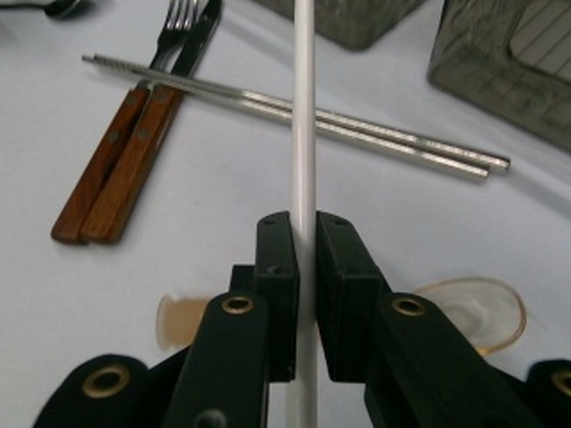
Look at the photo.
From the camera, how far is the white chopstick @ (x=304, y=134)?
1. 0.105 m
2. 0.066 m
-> 1
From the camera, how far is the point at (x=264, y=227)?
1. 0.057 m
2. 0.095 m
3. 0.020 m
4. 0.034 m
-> 2
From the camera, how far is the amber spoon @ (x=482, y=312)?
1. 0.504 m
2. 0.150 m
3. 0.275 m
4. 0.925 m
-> 2
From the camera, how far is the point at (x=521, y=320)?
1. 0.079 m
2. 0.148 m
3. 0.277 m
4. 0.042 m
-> 2
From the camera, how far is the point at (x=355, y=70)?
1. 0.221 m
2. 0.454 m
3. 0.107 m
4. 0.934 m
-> 1
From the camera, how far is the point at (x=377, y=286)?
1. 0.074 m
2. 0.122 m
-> 1
